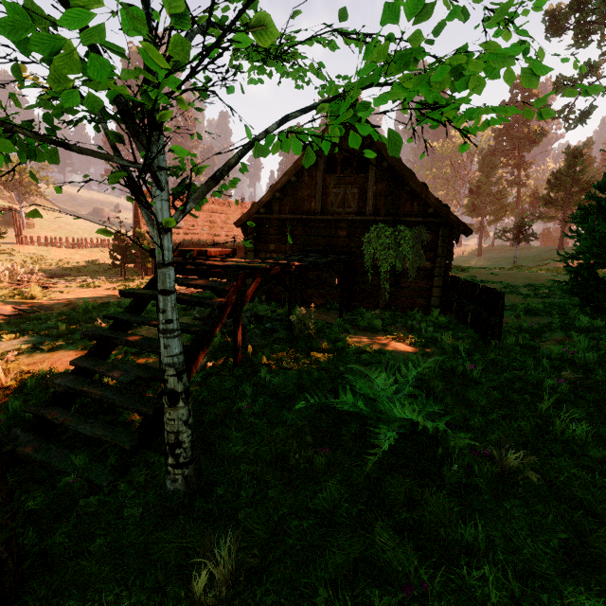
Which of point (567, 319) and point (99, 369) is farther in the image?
point (567, 319)

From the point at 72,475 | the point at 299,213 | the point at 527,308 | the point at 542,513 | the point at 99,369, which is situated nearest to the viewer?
the point at 542,513

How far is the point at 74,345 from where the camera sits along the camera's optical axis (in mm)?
6793

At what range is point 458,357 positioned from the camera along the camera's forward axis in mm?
4898

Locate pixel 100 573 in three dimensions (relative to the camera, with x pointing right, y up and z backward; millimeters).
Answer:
(-1405, -1878, -2105)

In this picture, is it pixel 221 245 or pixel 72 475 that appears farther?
pixel 221 245

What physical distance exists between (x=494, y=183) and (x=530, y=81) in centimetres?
5061

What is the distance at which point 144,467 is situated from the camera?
2902 mm

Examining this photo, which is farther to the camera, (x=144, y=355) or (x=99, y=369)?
(x=144, y=355)

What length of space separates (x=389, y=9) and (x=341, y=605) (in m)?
3.43

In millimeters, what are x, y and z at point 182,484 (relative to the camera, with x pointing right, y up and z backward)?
(-1053, -1581, -2643)

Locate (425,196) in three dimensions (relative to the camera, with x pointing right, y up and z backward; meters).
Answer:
(4.43, 3.85, -10.94)

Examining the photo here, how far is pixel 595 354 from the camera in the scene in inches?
212

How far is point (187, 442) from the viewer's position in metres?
2.62

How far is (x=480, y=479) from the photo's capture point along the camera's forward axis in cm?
259

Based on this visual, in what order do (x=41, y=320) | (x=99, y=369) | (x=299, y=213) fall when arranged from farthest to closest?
(x=299, y=213), (x=41, y=320), (x=99, y=369)

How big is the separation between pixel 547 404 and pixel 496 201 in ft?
163

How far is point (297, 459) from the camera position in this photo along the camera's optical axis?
2957mm

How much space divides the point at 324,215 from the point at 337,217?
32.7 inches

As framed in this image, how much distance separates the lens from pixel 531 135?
39.9 m

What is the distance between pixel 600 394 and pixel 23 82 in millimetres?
7562

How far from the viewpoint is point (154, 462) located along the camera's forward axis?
2939 millimetres

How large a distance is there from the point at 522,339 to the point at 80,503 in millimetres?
9148
